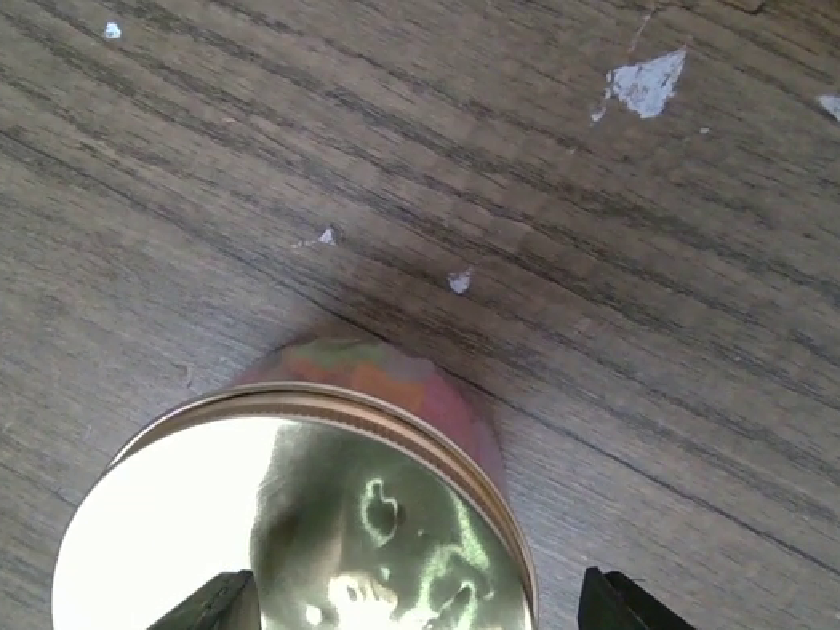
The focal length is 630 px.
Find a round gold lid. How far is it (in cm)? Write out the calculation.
Pixel: (399, 624)
Endpoints: (53, 590), (530, 590)
Size in the image = 530 - 53 = 477 px
Real size ≈ 8.0 cm
Depth = focal length * real size / size in the image = 630 * 8.0 / 477 = 10.6 cm
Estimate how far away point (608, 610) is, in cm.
8.5
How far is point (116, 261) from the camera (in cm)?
15.8
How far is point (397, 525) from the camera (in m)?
0.097
